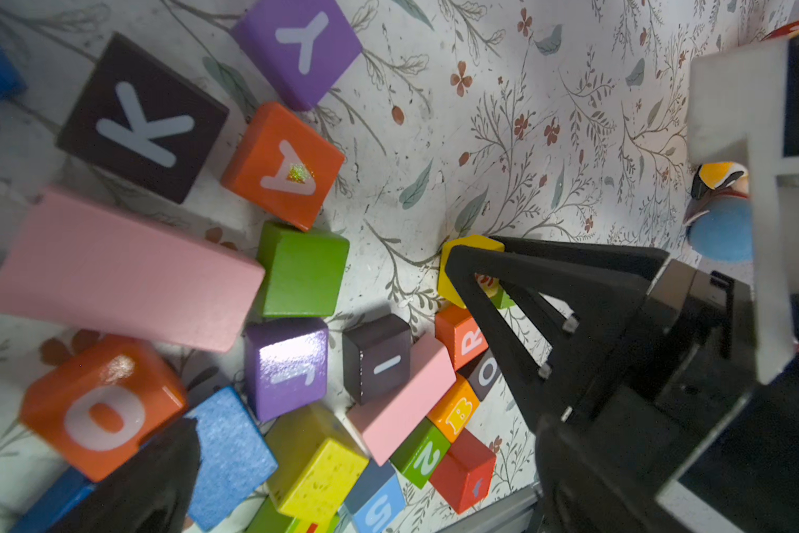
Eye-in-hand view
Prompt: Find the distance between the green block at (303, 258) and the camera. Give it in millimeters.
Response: About 124 mm.

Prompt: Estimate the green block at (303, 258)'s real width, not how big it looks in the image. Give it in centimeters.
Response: The green block at (303, 258): about 2.9 cm.

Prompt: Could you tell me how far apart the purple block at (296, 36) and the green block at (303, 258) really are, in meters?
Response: My estimate is 0.066 m.

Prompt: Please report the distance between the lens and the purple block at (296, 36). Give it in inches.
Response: Maybe 4.2 in.

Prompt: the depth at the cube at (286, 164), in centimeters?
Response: 11.3 cm.

